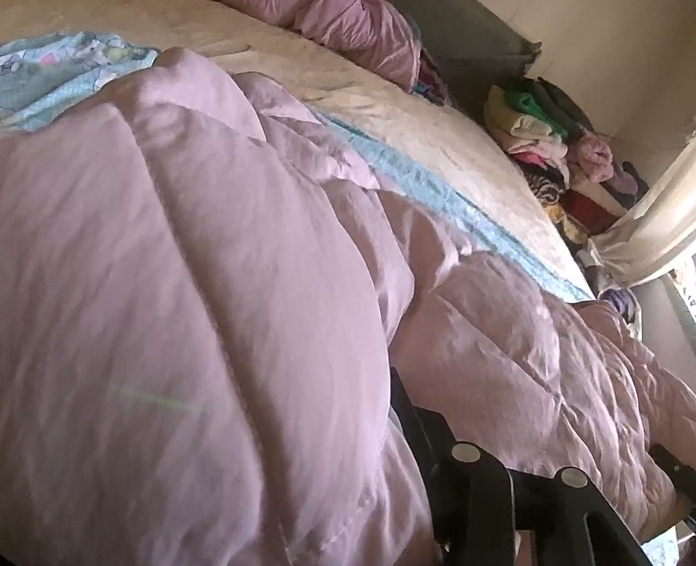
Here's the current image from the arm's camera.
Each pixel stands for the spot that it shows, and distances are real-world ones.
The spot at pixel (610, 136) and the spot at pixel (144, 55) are 284 centimetres apart.
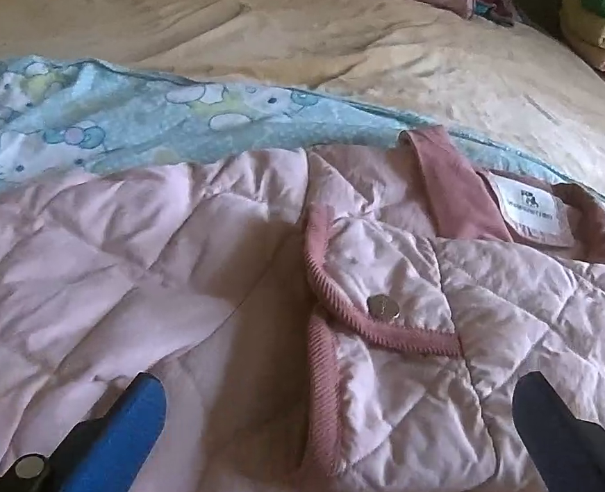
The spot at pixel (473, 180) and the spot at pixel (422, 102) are 24 centimetres apart.
